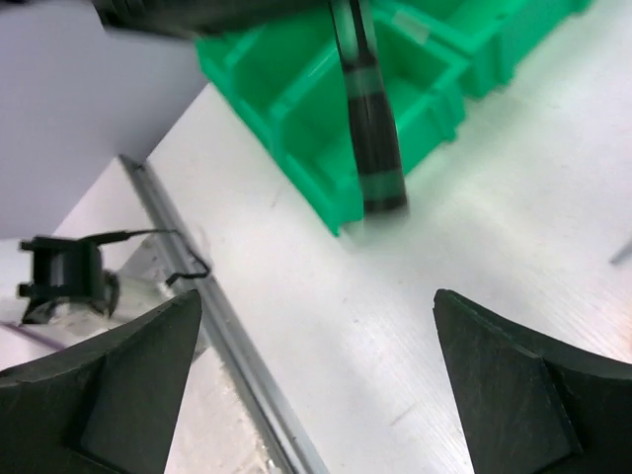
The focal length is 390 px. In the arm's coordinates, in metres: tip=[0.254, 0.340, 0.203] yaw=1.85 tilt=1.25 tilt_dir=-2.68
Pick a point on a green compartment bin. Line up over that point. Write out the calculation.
Green compartment bin: pixel (495, 34)
Spot straight below the gripper: (441, 345)
Offset right in the image ≈ 0.086 m
Offset up in the image ≈ 0.217 m
Image right, in the arm's axes = (cos(yaw), sin(yaw)) = (cos(1.85), sin(1.85)) = (-0.276, 0.961)
Image up, in the arm's axes = (-sin(yaw), cos(yaw)) = (-0.961, -0.276)
Move = offset right × image right + offset up × image up = 0.086 × (-0.276, 0.961) + 0.217 × (-0.961, -0.276) = (-0.232, 0.023) m
Target = tip + move = (0.254, 0.340) + (-0.232, 0.023) = (0.022, 0.363) m
Length of the move = √((-0.232)² + 0.023²) = 0.233 m
Lined up before the move (within 0.02 m)? 0.233 ≥ 0.02, so no
